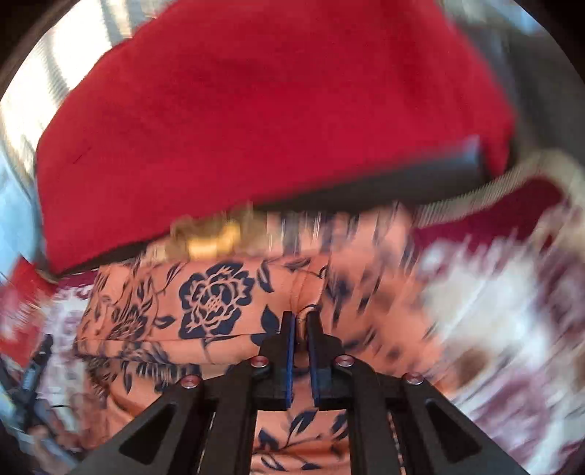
front-most of point 396,251, point 307,227 = point 396,251
sensor-to-point 289,231 distance (meters) = 0.28
point 219,247 depth (meters) = 0.30
camera-to-point 452,142 distance (meters) = 0.22
